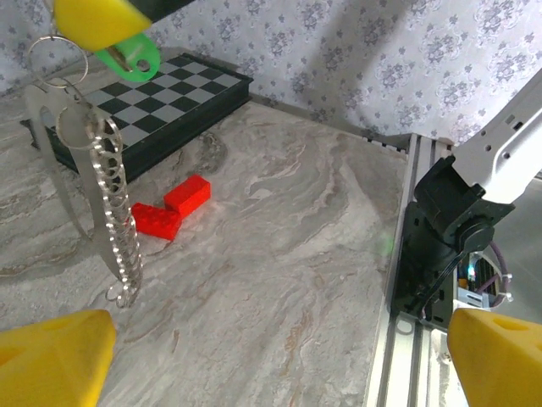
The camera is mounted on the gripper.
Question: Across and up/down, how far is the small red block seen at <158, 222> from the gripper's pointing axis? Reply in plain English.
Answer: Move 15.0 cm left and 12.7 cm down.

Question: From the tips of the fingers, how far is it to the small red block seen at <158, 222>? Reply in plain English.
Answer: Around 35.2 cm, I'd say.

